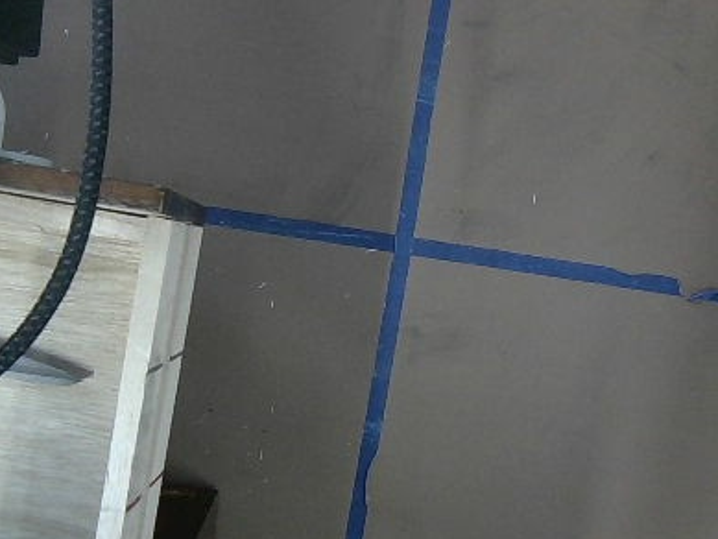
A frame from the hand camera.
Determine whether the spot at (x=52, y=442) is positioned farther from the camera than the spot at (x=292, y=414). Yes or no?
No
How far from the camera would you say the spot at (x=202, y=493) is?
About 48.0 centimetres
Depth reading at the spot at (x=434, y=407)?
About 47.5 centimetres
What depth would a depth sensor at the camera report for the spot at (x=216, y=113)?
About 46.0 centimetres
